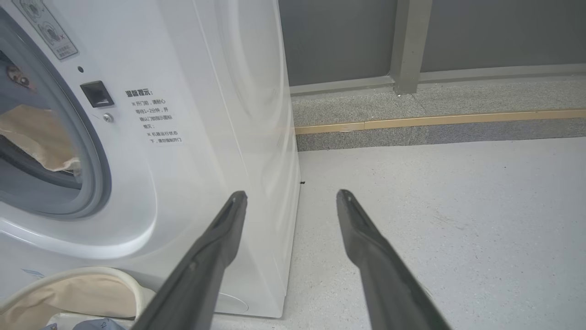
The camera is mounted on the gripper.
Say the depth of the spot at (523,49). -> approximately 90.8 centimeters
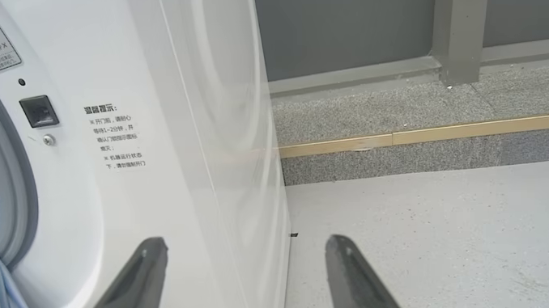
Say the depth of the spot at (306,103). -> approximately 115.6 centimeters
